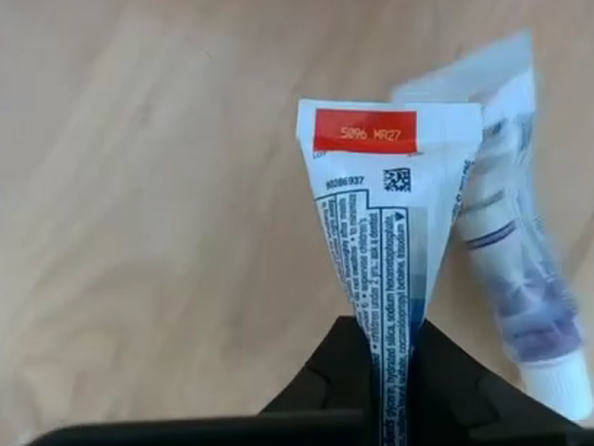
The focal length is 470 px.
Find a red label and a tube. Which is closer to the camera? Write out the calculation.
Red label: pixel (356, 131), depth ≈ 8.5 cm
Tube: pixel (488, 79), depth ≈ 12.6 cm
Compare the depths: 8.5 < 12.6
Closer to the camera: red label
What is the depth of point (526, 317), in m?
0.126
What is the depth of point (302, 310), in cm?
13.0
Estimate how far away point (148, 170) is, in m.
0.120
